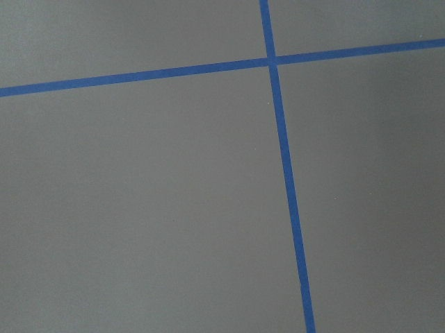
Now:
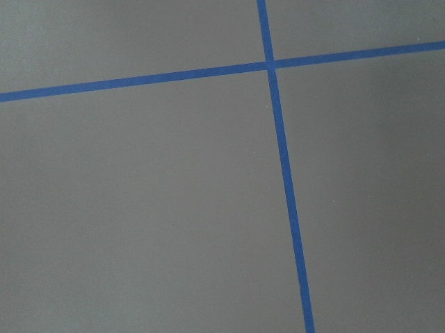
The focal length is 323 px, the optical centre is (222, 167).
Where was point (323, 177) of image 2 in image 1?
[324, 174]
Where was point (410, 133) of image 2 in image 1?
[412, 130]
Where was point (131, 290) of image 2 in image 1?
[131, 286]
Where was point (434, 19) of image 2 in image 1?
[436, 17]
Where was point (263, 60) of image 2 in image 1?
[265, 56]
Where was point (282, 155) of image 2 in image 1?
[283, 152]
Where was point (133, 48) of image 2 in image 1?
[134, 44]
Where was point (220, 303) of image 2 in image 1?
[220, 300]
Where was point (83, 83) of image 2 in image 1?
[83, 78]
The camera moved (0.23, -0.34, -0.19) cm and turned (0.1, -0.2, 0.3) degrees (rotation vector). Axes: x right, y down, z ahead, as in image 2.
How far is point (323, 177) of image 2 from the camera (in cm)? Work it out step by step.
In image 1: (324, 174)
Lens distortion: small
Corrected for the turn = (324, 174) rotated by (-0.1, 0.2, -0.3) degrees = (325, 174)
Disparity in y = 174 − 177 = -3 px, too small to triangulate
Estimated depth ≈ 37.3 cm
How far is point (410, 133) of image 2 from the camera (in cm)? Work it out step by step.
In image 1: (412, 130)
Lens distortion: small
Corrected for the turn = (412, 130) rotated by (-0.1, 0.2, -0.3) degrees = (413, 129)
Disparity in y = 129 − 133 = -4 px, too small to triangulate
Estimated depth ≈ 37.8 cm
